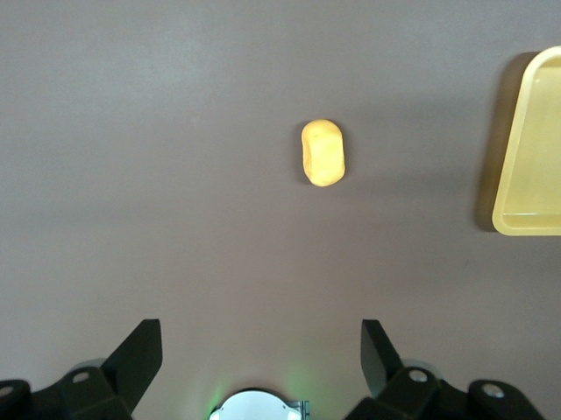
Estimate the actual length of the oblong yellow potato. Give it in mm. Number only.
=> 91
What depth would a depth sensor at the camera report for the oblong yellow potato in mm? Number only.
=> 455
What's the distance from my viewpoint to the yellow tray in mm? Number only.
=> 520
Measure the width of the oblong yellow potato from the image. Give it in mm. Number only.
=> 57
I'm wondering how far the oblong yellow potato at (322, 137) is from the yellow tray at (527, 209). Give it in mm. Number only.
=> 345
